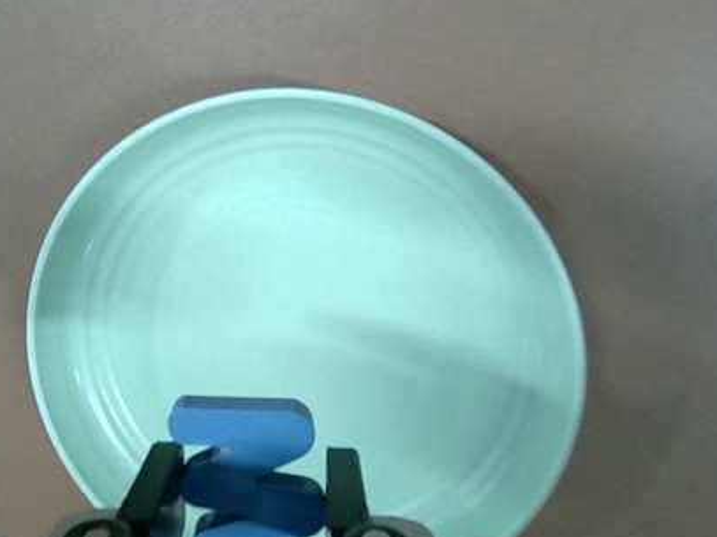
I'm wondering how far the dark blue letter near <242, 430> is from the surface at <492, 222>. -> 12.4 cm or so.
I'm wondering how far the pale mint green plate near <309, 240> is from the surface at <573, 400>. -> 10.6 cm or so.
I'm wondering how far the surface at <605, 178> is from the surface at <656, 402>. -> 8.7 cm or so.
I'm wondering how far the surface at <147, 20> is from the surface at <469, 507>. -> 21.6 cm or so.
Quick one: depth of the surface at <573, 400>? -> That's 23.9 cm.
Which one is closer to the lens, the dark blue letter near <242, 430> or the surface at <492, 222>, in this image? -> The dark blue letter near <242, 430> is nearer the lens.
